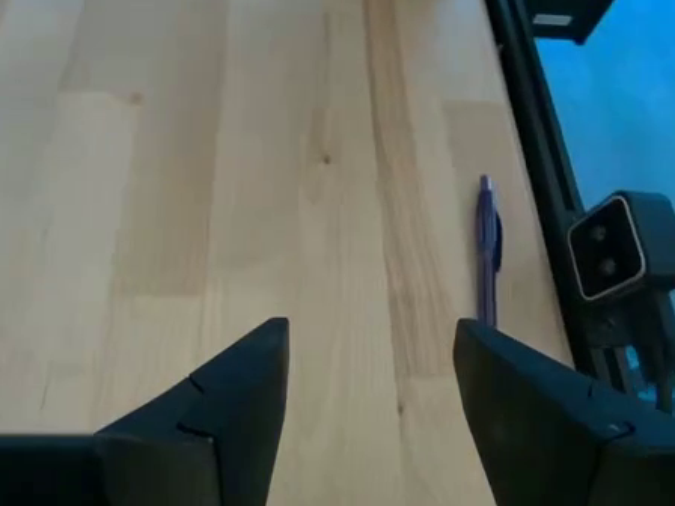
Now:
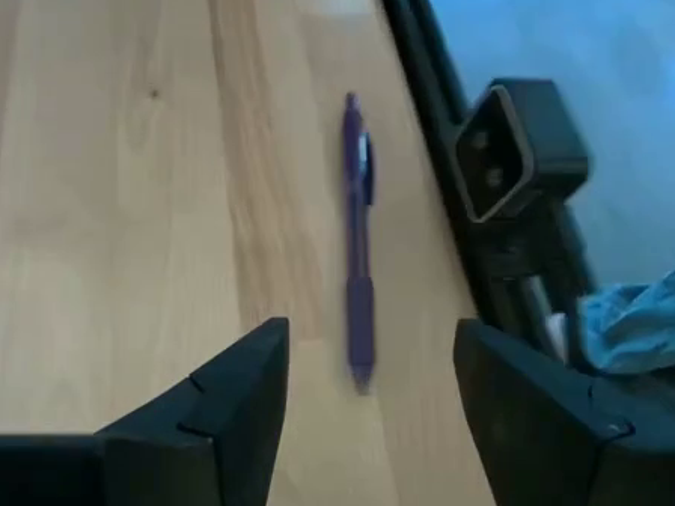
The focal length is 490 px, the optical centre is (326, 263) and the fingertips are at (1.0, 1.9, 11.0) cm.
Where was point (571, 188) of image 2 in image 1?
[674, 286]
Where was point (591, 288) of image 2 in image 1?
out of view
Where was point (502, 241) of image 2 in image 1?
[601, 312]
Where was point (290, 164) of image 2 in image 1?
[433, 231]
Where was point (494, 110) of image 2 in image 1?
[616, 215]
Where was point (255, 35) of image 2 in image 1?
[406, 117]
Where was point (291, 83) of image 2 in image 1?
[436, 162]
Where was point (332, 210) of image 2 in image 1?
[466, 272]
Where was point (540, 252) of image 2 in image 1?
[640, 332]
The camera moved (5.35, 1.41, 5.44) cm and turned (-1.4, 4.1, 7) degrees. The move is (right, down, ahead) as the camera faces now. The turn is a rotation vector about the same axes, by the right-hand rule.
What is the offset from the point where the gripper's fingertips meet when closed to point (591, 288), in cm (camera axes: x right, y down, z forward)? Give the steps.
Same point in image 1: out of view, so can't triangulate
Estimated depth ≈ 17.2 cm
Right of the camera = (x - centre x) · depth / focal length = (591 - 326) · 17.2 / 490 = 9.3 cm
Down from the camera = (y - centre y) · depth / focal length = (288 - 263) · 17.2 / 490 = 0.9 cm
Offset = (right, down, depth) - fingertips = (9.3, 0.9, 17.2) - (1.0, 1.9, 11.0) = (8.3, -1.0, 6.2) cm
If I closed now, would that point be between the fingertips? no
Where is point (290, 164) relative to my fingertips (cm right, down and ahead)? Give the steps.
Same point in image 1: (433, 231)
Lens distortion: small
Corrected for the turn = (433, 231) rotated by (1.4, -4.1, -7) degrees = (392, 209)
Parallax in x = 392 - 290 = 102 px
Pixels from centre = 392 - 326 = 66 px
Depth = (focal length · move right - pixels from centre · move ahead) / parallax = (490 · 5.35 - 66 · 5.44) / 102 = (2621.5 - 359.04) / 102 = 2262.46 / 102 = 22.2 cm
Right of the camera = (x - centre x) · depth / focal length = (290 - 326) · 22.2 / 490 = -1.6 cm
Down from the camera = (y - centre y) · depth / focal length = (164 - 263) · 22.2 / 490 = -4.5 cm
Offset = (right, down, depth) - fingertips = (-1.6, -4.5, 22.2) - (1.0, 1.9, 11.0) = (-2.6, -6.4, 11.2) cm
If I closed now, would that point be between the fingertips? no
